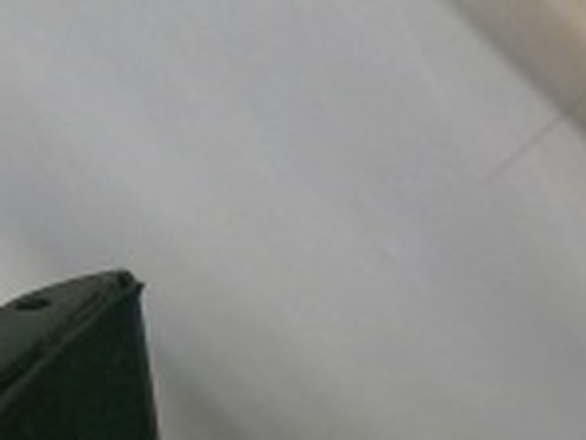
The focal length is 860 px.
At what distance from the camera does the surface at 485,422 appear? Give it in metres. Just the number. 0.131
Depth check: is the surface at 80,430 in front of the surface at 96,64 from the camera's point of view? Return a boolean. True
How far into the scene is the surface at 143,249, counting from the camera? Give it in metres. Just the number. 0.133
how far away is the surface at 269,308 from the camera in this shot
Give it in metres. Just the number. 0.133
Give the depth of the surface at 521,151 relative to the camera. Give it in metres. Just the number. 0.168
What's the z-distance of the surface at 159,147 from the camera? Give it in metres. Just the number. 0.144
